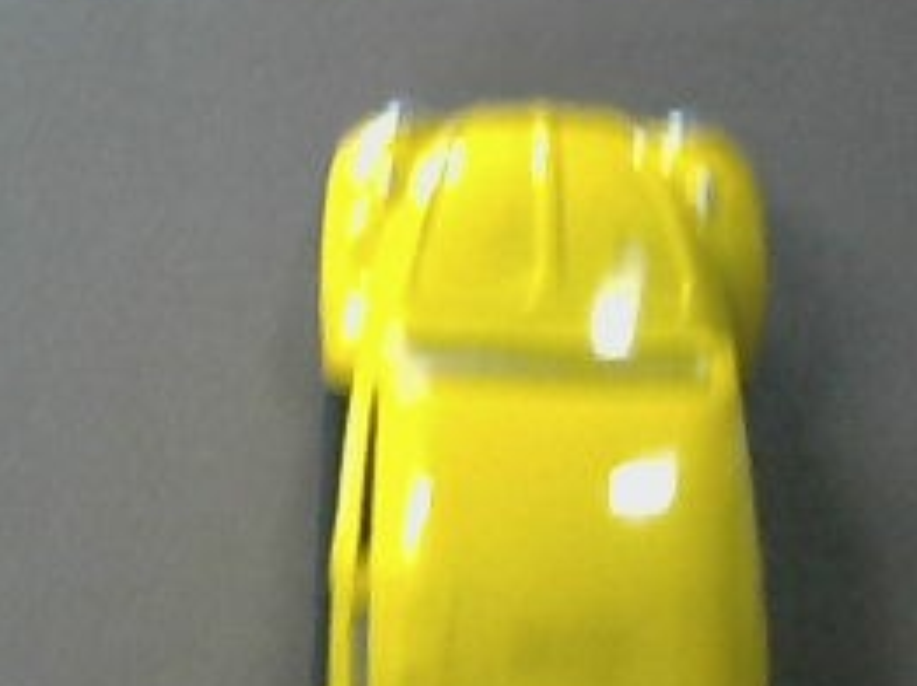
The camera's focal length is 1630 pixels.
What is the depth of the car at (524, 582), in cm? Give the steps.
Real span: about 4.2 cm
Endpoints: (323, 582), (761, 582)
Span in pixels = 761 - 323 = 438 px
Depth = focal length * real span / span in pixels = 1630 * 4.2 / 438 = 15.6 cm
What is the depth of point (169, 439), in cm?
18.6
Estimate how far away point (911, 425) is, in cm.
18.5
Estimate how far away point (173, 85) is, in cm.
20.1
